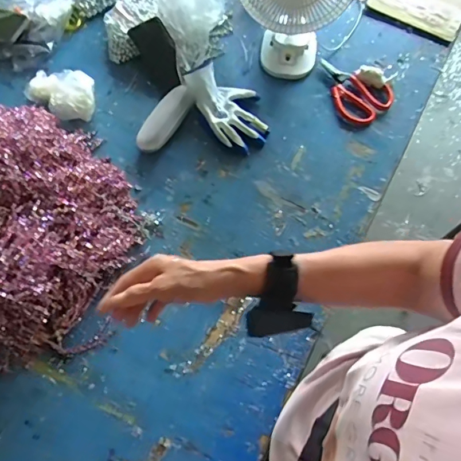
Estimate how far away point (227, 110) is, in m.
0.845
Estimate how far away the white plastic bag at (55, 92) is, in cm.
89.1
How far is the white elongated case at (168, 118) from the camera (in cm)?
87.4
